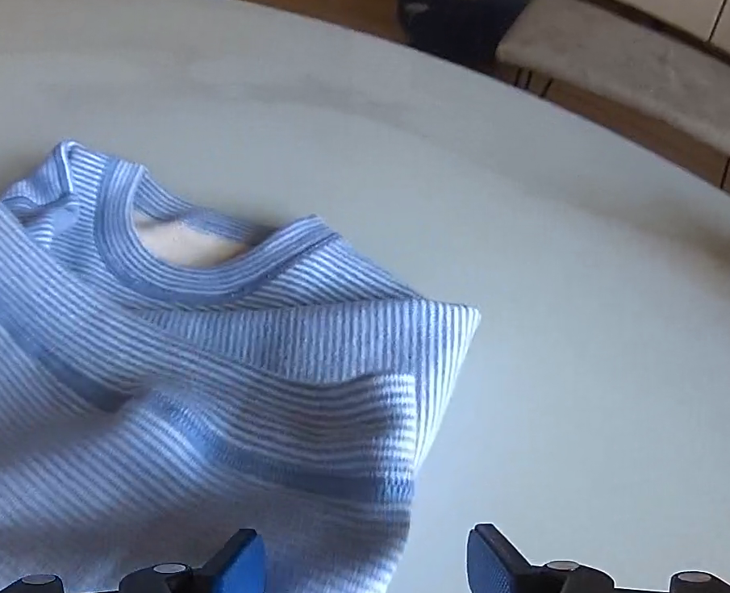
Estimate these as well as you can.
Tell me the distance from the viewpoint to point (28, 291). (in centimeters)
24.4
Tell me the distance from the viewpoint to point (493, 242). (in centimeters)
31.5
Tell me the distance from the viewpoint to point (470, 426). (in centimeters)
24.5
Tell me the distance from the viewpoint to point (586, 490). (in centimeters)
22.8
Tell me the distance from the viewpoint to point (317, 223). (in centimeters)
29.0
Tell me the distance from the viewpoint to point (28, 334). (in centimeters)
23.3
